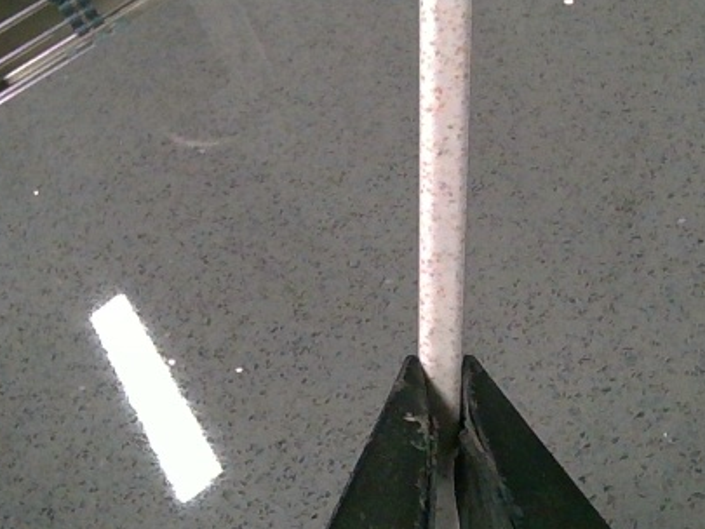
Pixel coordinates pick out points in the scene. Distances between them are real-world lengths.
[INFO] dist pixel (491, 458) to pixel (349, 357): 10.2 inches
[INFO] pixel (80, 91) z distance from camera: 24.0 inches
[INFO] pixel (538, 261) depth value: 13.2 inches
[INFO] pixel (94, 258) to pixel (80, 91) straight line: 9.1 inches
